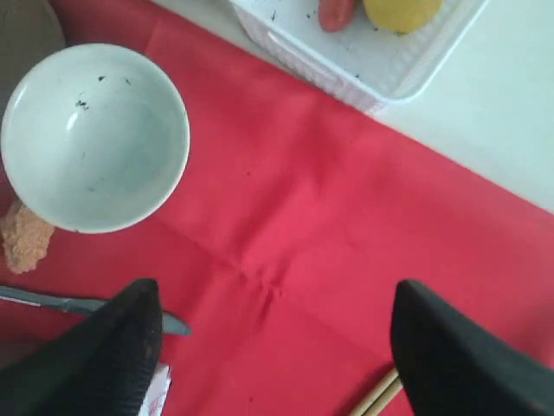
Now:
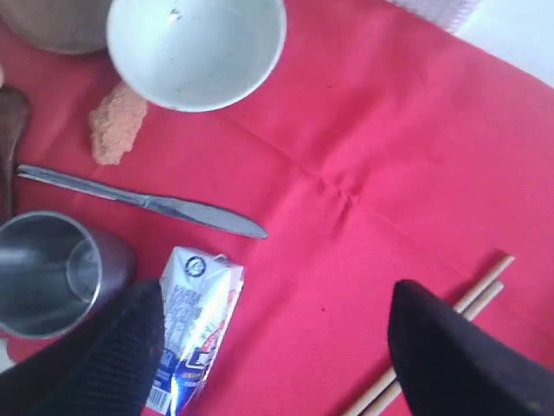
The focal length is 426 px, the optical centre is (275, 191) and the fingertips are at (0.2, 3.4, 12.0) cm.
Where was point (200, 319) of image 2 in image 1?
out of view
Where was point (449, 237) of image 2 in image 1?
[369, 322]
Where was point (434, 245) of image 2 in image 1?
[355, 331]
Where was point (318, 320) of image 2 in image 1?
[247, 409]
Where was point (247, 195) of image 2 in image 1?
[168, 292]
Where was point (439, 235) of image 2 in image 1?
[360, 321]
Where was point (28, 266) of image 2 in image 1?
out of view
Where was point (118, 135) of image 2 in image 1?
[29, 245]
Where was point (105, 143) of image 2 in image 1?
[16, 255]
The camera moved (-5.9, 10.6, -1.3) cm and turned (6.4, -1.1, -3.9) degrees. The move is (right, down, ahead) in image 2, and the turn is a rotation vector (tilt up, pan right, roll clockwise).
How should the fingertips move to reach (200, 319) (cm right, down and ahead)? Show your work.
Match in image 1: out of view, so can't triangulate
Estimated depth ≈ 27.8 cm
Right of the camera = (x - centre x) × depth / focal length = (200 - 275) × 27.8 / 426 = -4.9 cm
Down from the camera = (y - centre y) × depth / focal length = (319 - 191) × 27.8 / 426 = 8.4 cm
From the fingertips = (right, down, depth) - fingertips = (-4.9, 8.4, 27.8) - (0.2, 3.4, 12.0) = (-5.1, 5.0, 15.8) cm
Between the fingers? no
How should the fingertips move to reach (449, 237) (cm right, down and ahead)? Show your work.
Match in image 1: (369, 322)
Lens distortion: small
With the camera's turn undone = (369, 322) rotated by (-6.4, 1.1, 3.9) degrees = (371, 384)
Parallax in y = 384 - 237 = 147 px
Pixels from centre = 384 - 191 = 193 px
Depth = (focal length × move down - pixels from centre × move ahead) / parallax = (426 × 10.6 - 193 × (-1.3)) / 147 = (4515.6 - (-250.9)) / 147 = 4766.5 / 147 = 32.4 cm
Right of the camera = (x - centre x) × depth / focal length = (449 - 275) × 32.4 / 426 = 13.2 cm
Down from the camera = (y - centre y) × depth / focal length = (237 - 191) × 32.4 / 426 = 3.5 cm
From the fingertips = (right, down, depth) - fingertips = (13.2, 3.5, 32.4) - (0.2, 3.4, 12.0) = (13.0, 0.1, 20.4) cm
Between the fingers? no
